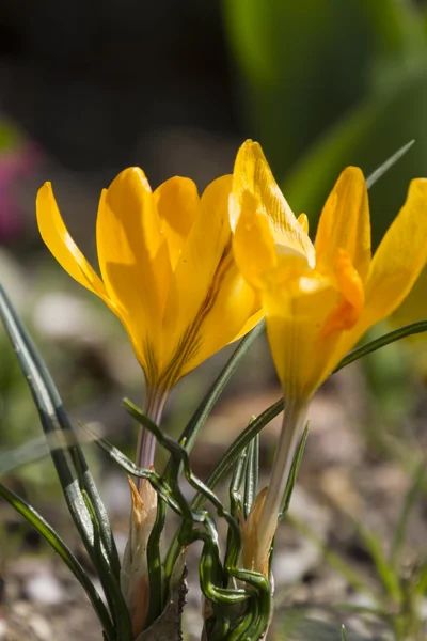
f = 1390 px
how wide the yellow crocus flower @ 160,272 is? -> Roughly 3.6 centimeters.
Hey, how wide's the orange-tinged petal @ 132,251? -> Roughly 1.2 centimeters.
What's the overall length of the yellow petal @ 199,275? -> Roughly 3.7 centimeters.
